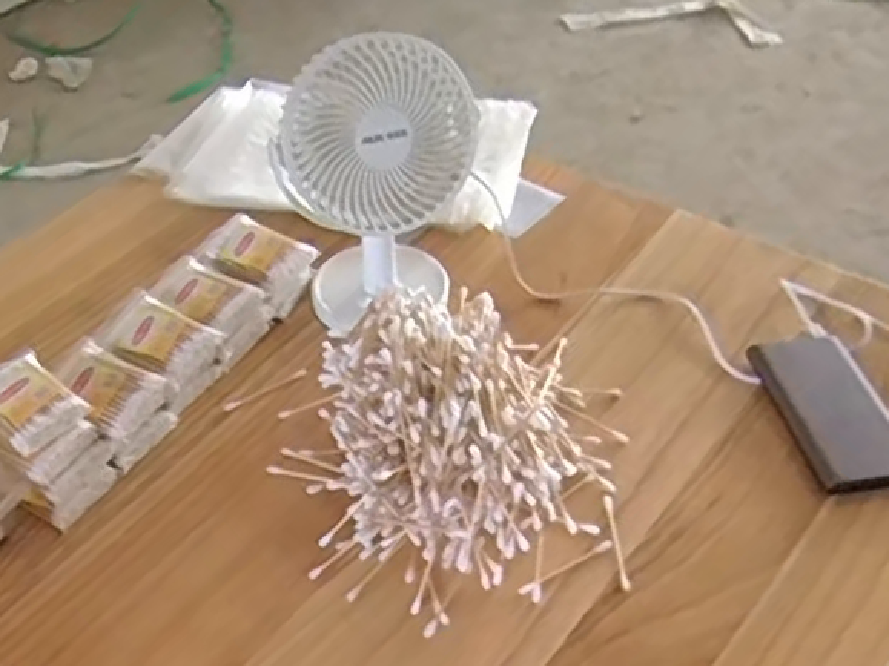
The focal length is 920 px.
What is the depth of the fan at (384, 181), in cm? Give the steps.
Opposite edges: (345, 38), (345, 335)
Actual size ≈ 22.3 cm
Size in pixels = 335 − 38 = 297 px
Distance = focal length × actual size ÷ size in pixels = 920 × 22.3 ÷ 297 = 69.1 cm
